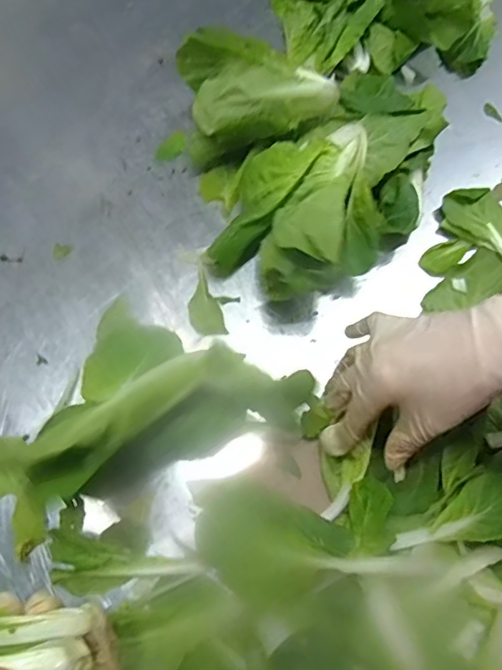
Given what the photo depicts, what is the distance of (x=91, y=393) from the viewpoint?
43.5 cm

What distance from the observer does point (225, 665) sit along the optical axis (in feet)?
1.23

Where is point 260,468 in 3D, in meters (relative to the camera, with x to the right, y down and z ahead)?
(0.008, 0.107, 0.432)

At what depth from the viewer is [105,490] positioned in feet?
1.40

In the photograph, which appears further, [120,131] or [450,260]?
[120,131]

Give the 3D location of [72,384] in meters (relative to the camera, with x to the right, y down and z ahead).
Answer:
(-0.153, 0.042, 0.462)

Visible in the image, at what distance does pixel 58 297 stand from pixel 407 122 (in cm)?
35.8

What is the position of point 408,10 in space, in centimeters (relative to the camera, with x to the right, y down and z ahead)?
(16.0, -32.8, 54.4)

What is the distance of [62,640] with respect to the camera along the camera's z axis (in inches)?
9.87

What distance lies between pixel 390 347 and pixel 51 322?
30.0 centimetres

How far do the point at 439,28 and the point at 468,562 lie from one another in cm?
50.5

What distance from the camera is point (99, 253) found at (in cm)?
50.3

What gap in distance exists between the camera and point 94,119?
55.3 centimetres

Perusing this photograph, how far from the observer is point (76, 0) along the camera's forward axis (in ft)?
1.98

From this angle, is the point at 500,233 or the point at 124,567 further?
the point at 500,233

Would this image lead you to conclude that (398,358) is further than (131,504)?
No

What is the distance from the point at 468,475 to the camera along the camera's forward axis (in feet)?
1.33

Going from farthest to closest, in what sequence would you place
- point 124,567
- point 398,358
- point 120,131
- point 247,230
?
point 120,131 → point 247,230 → point 124,567 → point 398,358

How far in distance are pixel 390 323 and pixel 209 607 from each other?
24.8 centimetres

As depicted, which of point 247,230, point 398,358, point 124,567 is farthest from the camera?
point 247,230

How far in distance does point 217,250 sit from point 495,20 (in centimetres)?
42.3

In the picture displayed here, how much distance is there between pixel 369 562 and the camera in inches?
15.10

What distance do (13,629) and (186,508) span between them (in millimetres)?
185
